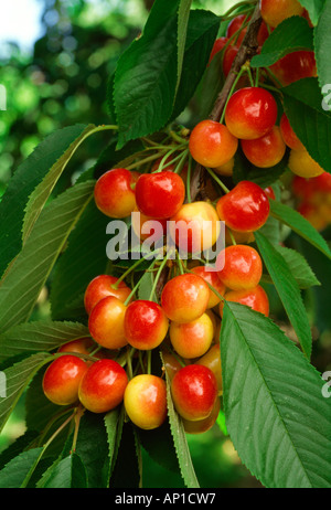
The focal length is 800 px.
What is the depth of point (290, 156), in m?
0.412
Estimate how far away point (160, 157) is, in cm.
42.5
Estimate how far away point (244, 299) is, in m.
0.382
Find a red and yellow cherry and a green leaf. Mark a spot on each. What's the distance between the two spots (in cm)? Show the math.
Red and yellow cherry: at (103, 386), depth ~ 35.6 cm
Green leaf: at (180, 442), depth ~ 34.7 cm
Offset across the image ~ 4.1 cm
Depth offset = 35.6 - 34.7 = 0.9 cm
Distance = sqrt(offset across the image**2 + depth offset**2) = sqrt(4.1**2 + 0.9**2) = 4.2 cm
